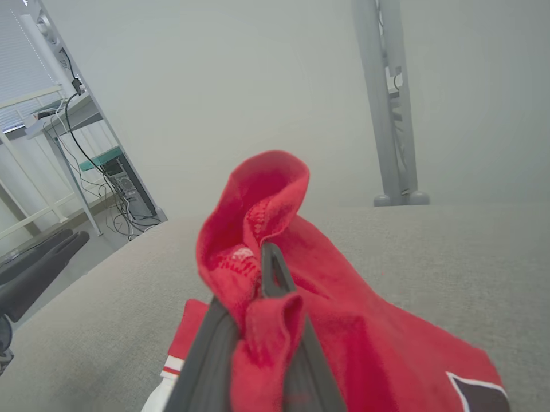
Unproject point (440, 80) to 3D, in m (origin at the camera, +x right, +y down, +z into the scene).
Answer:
(0.293, -0.222, 0.538)

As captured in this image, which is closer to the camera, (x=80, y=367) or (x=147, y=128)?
(x=80, y=367)

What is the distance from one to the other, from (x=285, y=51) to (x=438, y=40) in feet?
0.951

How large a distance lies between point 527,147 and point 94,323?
75.2 centimetres

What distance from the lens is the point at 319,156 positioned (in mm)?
724

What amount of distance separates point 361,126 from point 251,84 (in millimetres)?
286

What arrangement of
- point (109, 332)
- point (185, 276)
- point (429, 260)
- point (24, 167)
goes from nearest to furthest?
point (429, 260), point (109, 332), point (185, 276), point (24, 167)

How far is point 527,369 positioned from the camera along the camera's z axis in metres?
0.167

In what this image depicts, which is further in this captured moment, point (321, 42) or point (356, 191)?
point (356, 191)

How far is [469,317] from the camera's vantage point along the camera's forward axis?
210 millimetres

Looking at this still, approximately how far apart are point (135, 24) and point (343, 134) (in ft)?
2.170

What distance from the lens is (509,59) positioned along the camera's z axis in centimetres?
47.5

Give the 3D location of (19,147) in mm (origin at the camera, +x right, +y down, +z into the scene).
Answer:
(-1972, -461, 2040)

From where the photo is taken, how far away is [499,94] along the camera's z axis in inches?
19.78

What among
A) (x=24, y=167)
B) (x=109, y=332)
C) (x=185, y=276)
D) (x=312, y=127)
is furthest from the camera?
(x=24, y=167)

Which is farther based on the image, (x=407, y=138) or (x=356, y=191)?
(x=356, y=191)

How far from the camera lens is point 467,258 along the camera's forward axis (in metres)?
0.268

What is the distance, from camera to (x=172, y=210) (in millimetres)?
1200

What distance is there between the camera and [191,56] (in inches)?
30.03

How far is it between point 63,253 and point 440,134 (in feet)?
2.110

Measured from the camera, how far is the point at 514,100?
1.626ft

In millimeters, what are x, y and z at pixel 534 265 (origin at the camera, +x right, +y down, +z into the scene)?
(214, 50, 240)

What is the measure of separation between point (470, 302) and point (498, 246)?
0.285 ft
